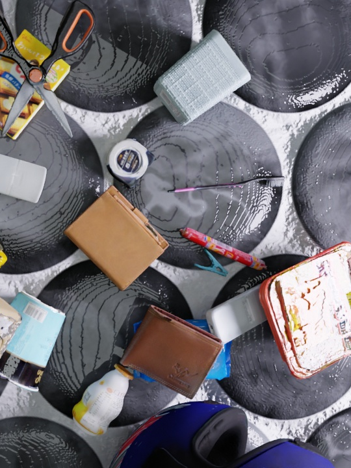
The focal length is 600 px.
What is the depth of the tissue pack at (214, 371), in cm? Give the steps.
Edge pixels: (132, 370), (231, 367)
Real size ≈ 15.3 cm
Apparent size = √((231 - 132)² + (370 - 367)²) = 99 px
Depth = focal length · real size / apparent size = 600 · 15.3 / 99 = 92.7 cm
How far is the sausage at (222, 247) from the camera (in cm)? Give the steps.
Edge pixels: (180, 230), (265, 268)
Real size ≈ 14.8 cm
Apparent size = √((265 - 180)² + (268 - 230)²) = 93 px
Depth = focal length · real size / apparent size = 600 · 14.8 / 93 = 95.5 cm
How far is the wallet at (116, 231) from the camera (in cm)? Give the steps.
Edge pixels: (87, 208), (146, 268)
Real size ≈ 13.0 cm
Apparent size = √((146 - 87)² + (268 - 208)²) = 84 px
Depth = focal length · real size / apparent size = 600 · 13.0 / 84 = 92.9 cm
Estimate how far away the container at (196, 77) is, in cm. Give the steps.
Edge pixels: (163, 105), (234, 51)
Real size ≈ 13.2 cm
Apparent size = √((234 - 163)² + (105 - 51)²) = 89 px
Depth = focal length · real size / apparent size = 600 · 13.2 / 89 = 89.0 cm
